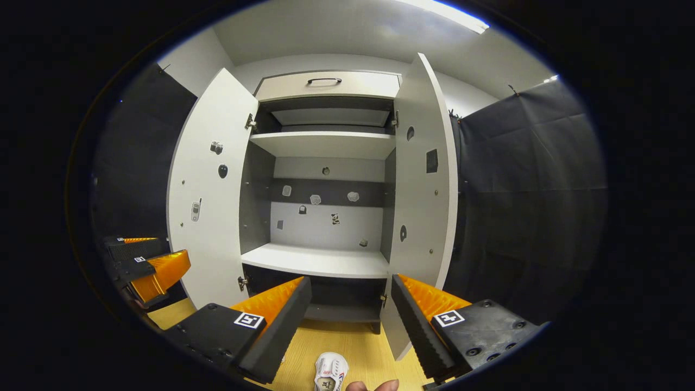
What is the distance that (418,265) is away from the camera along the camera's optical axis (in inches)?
10.26

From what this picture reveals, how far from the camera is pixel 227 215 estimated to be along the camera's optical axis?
393 mm

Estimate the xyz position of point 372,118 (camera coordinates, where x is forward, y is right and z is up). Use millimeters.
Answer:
(637, 100, 377)

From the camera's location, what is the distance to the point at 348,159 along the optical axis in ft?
2.440

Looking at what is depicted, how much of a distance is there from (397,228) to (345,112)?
0.512 meters

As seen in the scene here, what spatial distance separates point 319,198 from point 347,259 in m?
0.319

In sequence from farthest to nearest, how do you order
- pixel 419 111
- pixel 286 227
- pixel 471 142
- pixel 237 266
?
pixel 471 142
pixel 286 227
pixel 237 266
pixel 419 111

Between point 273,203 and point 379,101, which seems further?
point 273,203

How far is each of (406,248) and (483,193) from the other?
2.826 ft

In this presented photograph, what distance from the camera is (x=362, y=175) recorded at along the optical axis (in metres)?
0.737

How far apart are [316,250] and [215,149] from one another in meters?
0.546

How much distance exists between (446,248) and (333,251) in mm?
521

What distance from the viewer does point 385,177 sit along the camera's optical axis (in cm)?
71.1

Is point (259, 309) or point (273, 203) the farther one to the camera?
point (273, 203)

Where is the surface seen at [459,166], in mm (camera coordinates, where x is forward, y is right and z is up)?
(1001, 759, 260)

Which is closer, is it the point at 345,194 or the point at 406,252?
the point at 406,252

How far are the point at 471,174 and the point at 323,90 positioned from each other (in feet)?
3.327

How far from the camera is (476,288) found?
27.76 inches

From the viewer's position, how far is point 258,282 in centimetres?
53.5

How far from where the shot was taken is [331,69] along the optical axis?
18.05 inches

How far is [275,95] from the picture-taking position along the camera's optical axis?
1.455 feet

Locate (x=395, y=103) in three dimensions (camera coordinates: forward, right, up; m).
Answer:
(0.444, 0.144, 0.332)

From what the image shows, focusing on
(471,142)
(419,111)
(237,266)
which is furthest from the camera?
(471,142)
